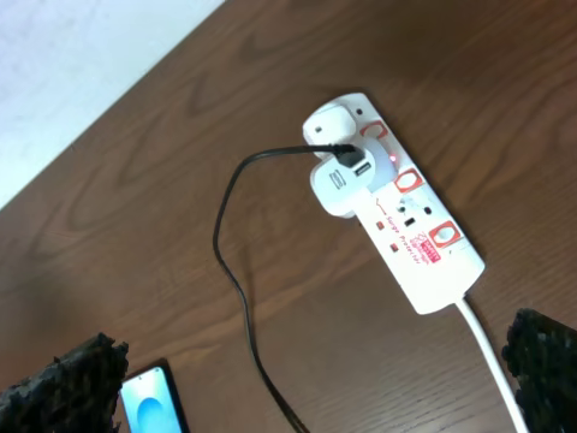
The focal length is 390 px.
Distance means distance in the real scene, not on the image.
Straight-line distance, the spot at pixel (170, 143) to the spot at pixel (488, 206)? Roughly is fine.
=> ~0.36 metres
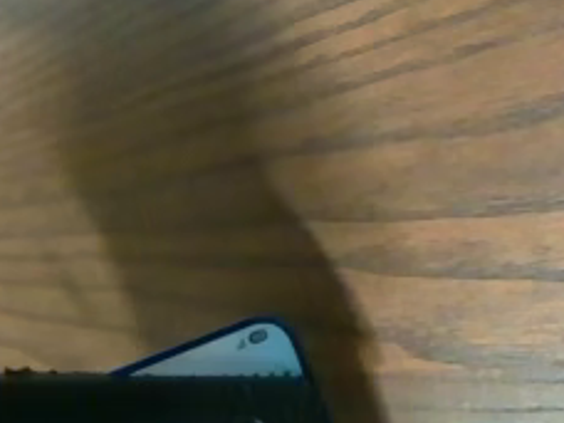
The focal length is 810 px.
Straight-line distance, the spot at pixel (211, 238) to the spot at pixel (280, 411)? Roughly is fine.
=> ~0.07 metres
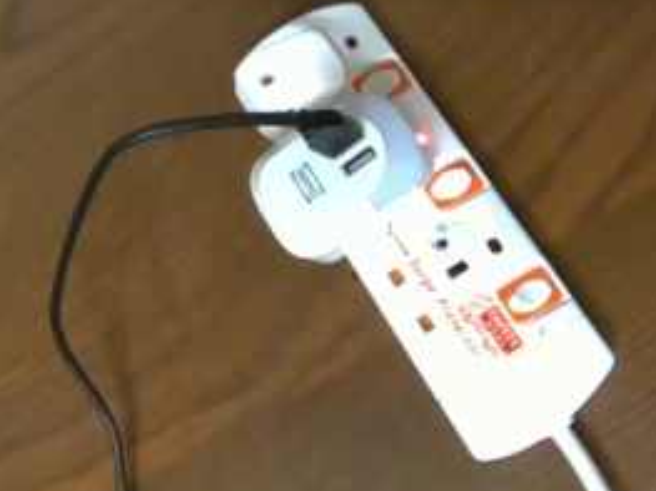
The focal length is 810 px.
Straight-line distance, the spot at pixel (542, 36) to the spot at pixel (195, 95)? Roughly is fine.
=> ~0.17 metres
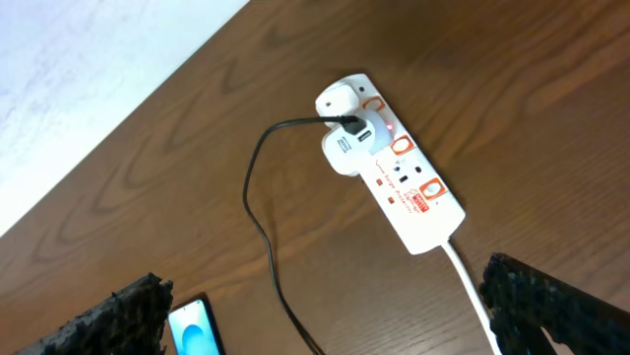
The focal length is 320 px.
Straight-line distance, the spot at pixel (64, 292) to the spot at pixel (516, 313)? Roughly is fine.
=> ~0.72 metres
